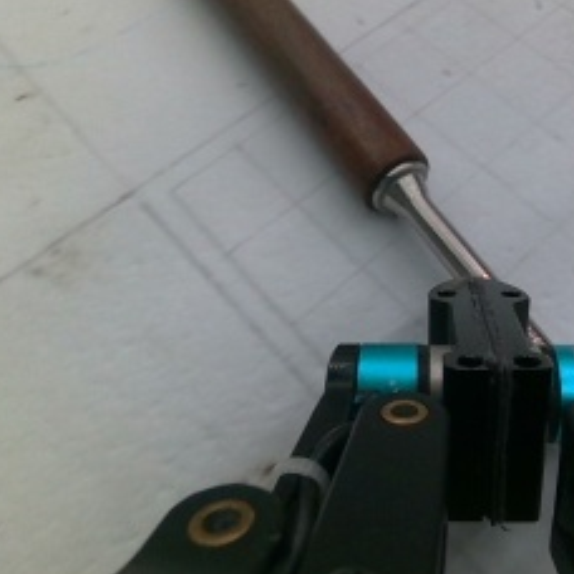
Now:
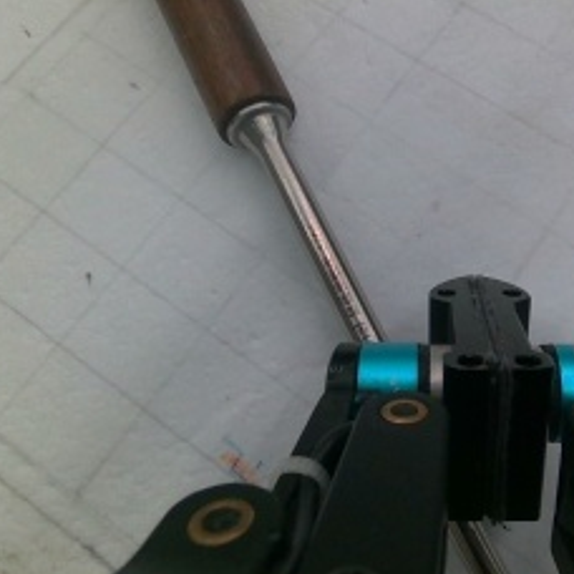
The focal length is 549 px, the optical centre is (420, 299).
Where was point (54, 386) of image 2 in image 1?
[356, 302]
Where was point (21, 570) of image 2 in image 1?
hidden
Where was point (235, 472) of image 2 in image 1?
hidden
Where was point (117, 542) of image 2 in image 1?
hidden
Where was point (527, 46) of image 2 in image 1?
out of view
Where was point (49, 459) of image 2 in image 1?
hidden
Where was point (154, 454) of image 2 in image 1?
hidden
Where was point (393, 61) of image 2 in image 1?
out of view
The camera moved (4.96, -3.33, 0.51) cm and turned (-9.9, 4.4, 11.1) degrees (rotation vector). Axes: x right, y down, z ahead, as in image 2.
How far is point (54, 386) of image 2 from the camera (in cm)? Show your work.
Same point in image 1: (356, 302)
Lens distortion: small
Corrected for the turn = (356, 302) rotated by (9.9, -4.4, -11.1) degrees = (304, 223)
Parallax in x = 304 - 54 = 250 px
Pixels from centre = 304 - 420 = -116 px
Depth = (focal length * move right - pixels from centre * move ahead) / parallax = (549 * 4.96 - (-116) * 0.51) / 250 = (2723.04 - (-59.16)) / 250 = 2782.2 / 250 = 11.1 cm
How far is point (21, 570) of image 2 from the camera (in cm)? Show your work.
Same point in image 1: hidden, so can't triangulate
Depth by eye ≈ 10.0 cm
